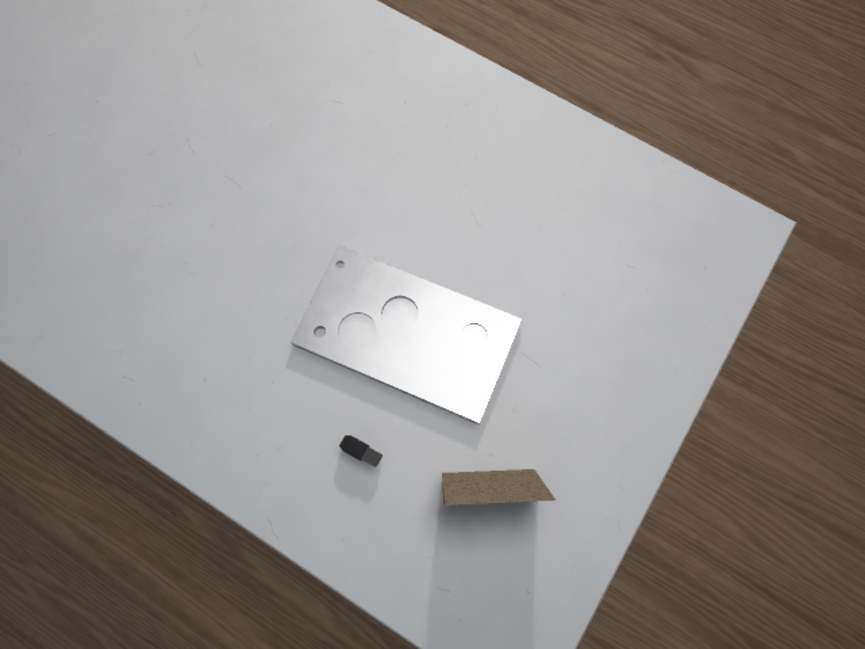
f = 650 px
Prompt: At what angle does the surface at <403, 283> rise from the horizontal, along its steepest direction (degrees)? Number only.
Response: 0

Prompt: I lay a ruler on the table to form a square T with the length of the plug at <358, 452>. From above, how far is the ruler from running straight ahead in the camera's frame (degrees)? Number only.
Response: 28

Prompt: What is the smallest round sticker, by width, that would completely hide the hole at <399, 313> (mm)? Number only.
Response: 38

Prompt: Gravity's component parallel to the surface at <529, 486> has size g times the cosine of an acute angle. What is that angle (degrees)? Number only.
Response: 16

